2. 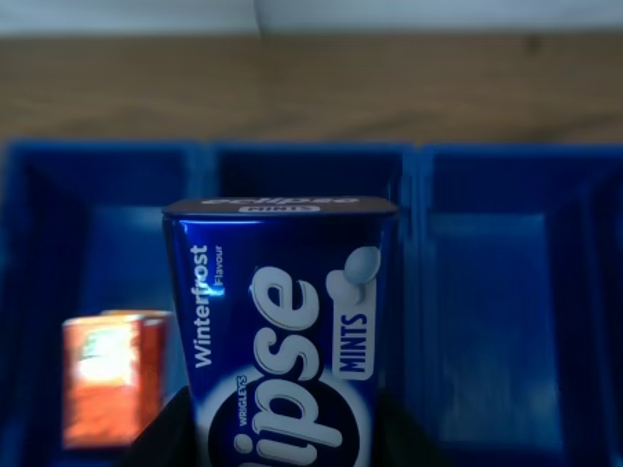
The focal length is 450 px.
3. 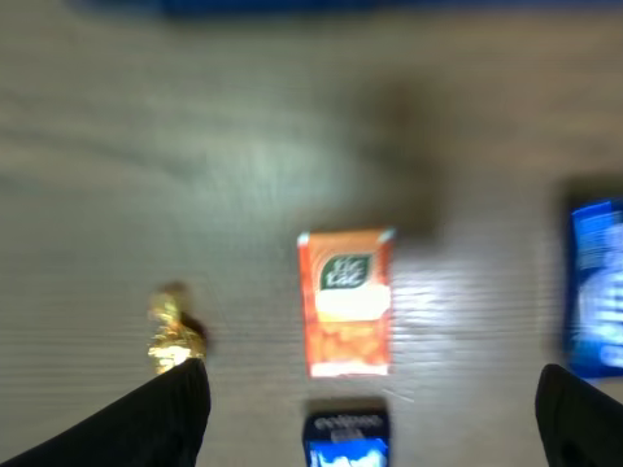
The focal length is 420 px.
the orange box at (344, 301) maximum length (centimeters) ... 6
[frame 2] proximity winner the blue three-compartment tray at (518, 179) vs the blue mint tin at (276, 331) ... blue mint tin
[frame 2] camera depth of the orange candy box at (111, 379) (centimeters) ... 23
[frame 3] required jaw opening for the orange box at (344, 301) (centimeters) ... 4
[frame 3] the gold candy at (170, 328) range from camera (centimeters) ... 18
